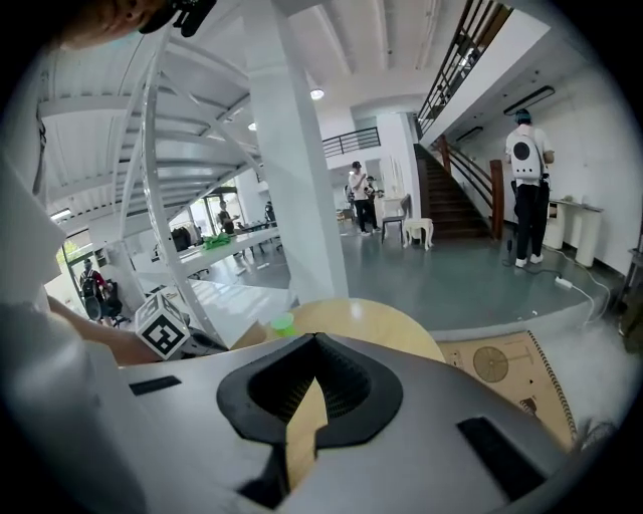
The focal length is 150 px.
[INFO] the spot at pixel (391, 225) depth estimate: 11.2 ft.
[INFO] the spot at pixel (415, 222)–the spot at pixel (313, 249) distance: 6.8 ft.
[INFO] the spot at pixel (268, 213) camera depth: 11.3 ft.
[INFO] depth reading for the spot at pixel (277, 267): 8.4 ft.
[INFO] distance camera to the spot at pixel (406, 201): 7.5 ft.
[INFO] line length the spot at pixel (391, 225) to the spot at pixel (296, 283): 10.9 ft.
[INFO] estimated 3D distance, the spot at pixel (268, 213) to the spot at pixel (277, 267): 5.2 ft.
